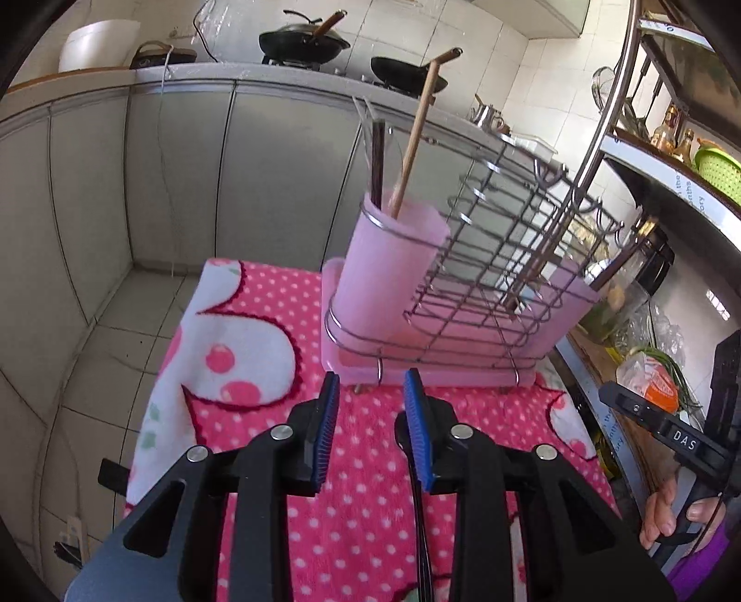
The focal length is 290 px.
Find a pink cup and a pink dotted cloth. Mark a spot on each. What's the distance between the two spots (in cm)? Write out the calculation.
Pink cup: pixel (384, 268), depth ≈ 18.6 cm
Pink dotted cloth: pixel (351, 536), depth ≈ 15.5 cm
Offset in the image plane ≈ 19.1 cm
Depth offset = 18.6 - 15.5 = 3.1 cm
Straight-line distance = √(offset in the image plane² + depth offset²) = √(19.1² + 3.1²) = 19.3 cm
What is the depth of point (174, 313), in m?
0.795
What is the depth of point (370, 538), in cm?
15.8
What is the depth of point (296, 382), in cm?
24.6
